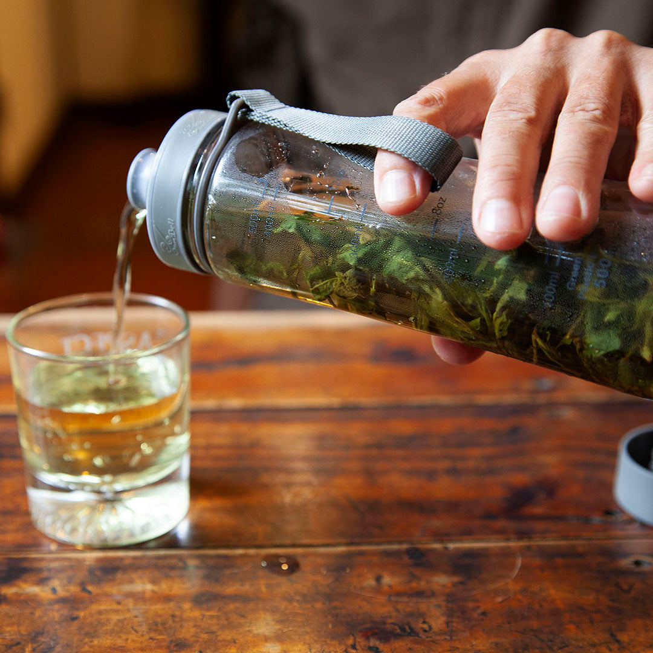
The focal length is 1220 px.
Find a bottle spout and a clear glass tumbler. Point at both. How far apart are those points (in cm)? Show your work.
Bottle spout: at (140, 178), depth ≈ 50.6 cm
Clear glass tumbler: at (103, 418), depth ≈ 52.4 cm
Gap in the image plane ≈ 10.3 cm
Depth gap = 52.4 - 50.6 = 1.8 cm
Distance = √(gap in the image plane² + depth gap²) = √(10.3² + 1.8²) = 10.5 cm
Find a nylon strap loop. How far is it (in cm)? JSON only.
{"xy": [358, 133], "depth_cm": 48.0}
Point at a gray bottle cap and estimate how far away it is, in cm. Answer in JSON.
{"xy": [171, 185], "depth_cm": 48.8}
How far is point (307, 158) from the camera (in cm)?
50.6
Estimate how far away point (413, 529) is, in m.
0.553
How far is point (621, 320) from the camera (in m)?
0.450
